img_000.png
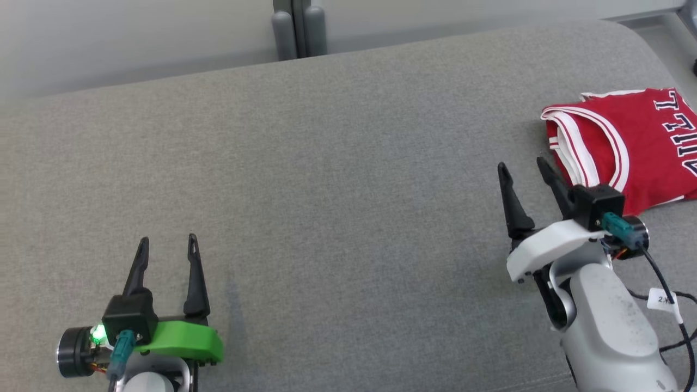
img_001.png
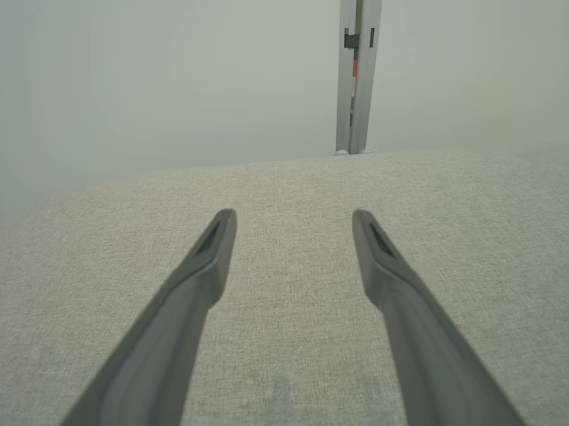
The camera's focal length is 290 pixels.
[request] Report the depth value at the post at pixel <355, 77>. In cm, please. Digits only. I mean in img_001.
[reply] 60.7
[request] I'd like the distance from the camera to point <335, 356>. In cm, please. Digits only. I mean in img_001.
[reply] 17.3
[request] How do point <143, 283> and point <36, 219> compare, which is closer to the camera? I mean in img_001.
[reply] point <143, 283>
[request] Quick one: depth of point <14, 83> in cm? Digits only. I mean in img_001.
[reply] 55.7
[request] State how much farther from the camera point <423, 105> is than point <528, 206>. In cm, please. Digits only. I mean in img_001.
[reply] 37.8
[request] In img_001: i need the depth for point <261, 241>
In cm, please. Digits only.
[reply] 25.3
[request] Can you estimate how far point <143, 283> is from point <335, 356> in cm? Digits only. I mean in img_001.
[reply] 15.2
